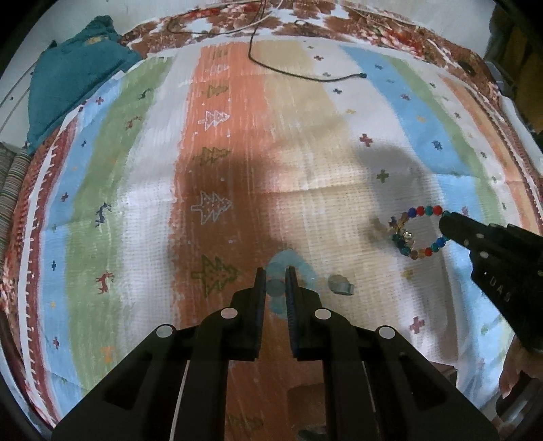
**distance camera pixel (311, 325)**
2.9 in

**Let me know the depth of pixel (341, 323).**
2.8 in

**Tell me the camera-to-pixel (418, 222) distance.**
7.7 in

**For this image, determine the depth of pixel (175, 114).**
9.5 in

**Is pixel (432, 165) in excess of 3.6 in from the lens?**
yes

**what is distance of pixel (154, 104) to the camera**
10.0 in

